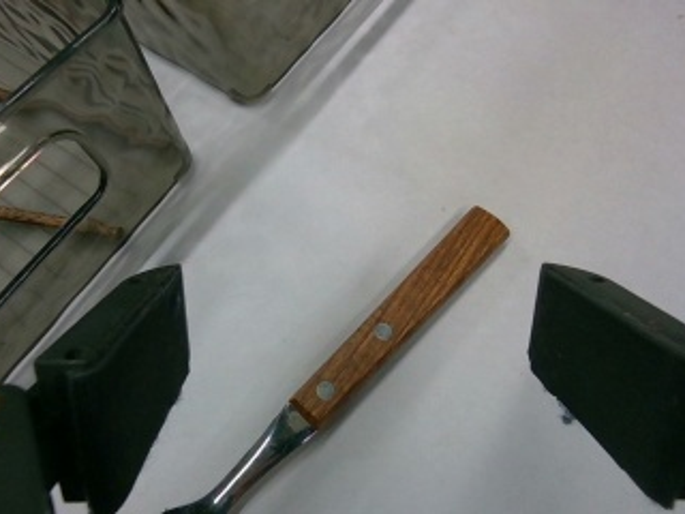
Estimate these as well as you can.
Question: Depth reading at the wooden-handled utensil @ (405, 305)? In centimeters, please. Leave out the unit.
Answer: 15.8

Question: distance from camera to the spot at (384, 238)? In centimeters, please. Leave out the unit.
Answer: 17.8

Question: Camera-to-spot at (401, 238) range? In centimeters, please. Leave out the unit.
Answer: 17.8

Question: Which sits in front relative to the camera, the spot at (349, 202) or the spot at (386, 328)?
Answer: spot at (386, 328)

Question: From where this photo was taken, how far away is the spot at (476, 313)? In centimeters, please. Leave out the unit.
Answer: 16.7

